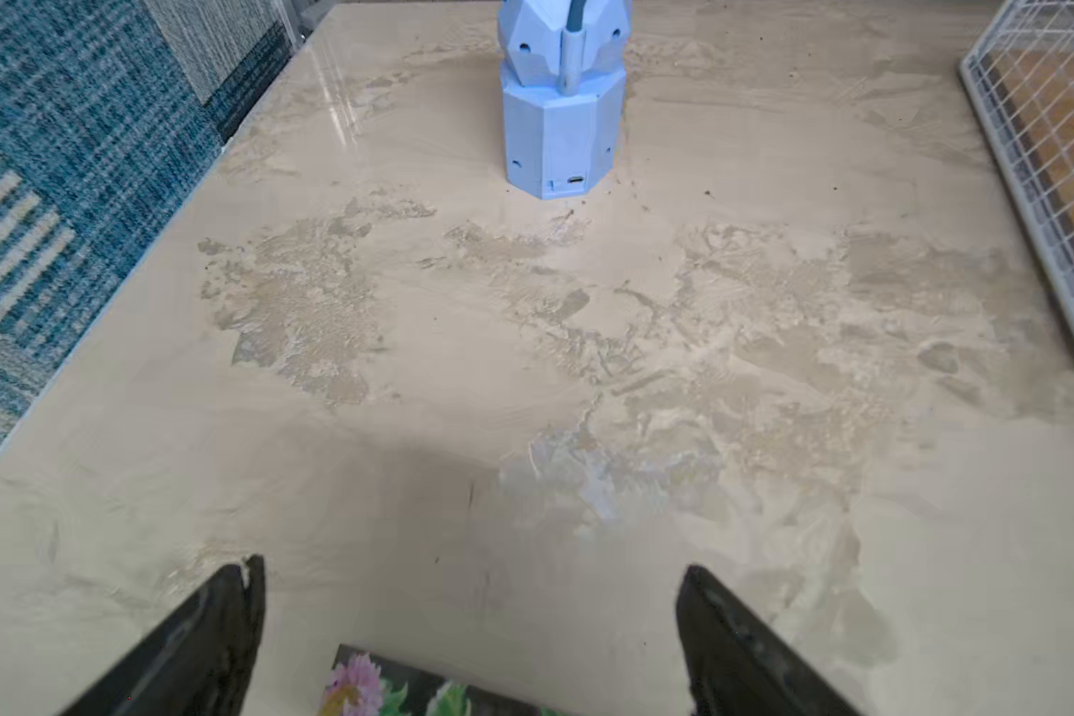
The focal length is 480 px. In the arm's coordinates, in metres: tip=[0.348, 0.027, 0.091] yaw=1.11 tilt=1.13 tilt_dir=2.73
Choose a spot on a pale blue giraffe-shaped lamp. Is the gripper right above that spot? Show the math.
Pale blue giraffe-shaped lamp: at (566, 5)
Going straight down, the gripper lands at: (490, 634)
Gap right in the picture: about 0.045 m
Gap up in the picture: about 0.206 m
Picture right, in the arm's axes = (cos(yaw), sin(yaw)) = (cos(1.11), sin(1.11)) = (0.445, 0.896)
Picture up, in the arm's axes = (-sin(yaw), cos(yaw)) = (-0.896, 0.445)
Move = gap right * picture right + gap up * picture up = 0.045 * (0.445, 0.896) + 0.206 * (-0.896, 0.445) = (-0.165, 0.132) m
Goal = tip + move = (0.348, 0.027) + (-0.165, 0.132) = (0.183, 0.159) m
Distance to move = sqrt((-0.165)^2 + 0.132^2) = 0.211 m
Lined up (within 0.02 m)? 0.211 >= 0.02, so no
